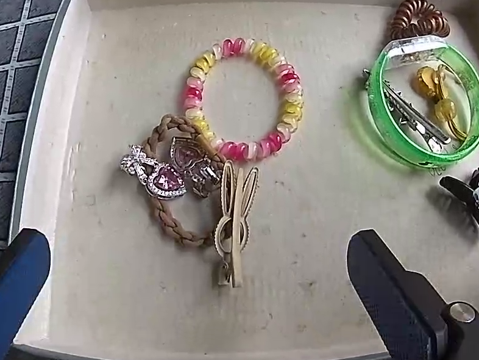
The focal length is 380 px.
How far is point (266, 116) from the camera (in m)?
0.193
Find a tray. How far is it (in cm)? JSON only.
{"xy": [124, 296], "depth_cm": 16.0}
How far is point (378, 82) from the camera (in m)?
0.180
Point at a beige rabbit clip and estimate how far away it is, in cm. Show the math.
Location: (239, 187)
Edges: (225, 285), (241, 167)
Apparent size = sqrt((241 - 225)^2 + (285 - 167)^2) = 119 px
True size ≈ 5.5 cm
Depth = focal length * true size / apparent size = 380 * 5.5 / 119 = 17.6 cm
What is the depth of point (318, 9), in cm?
22.6
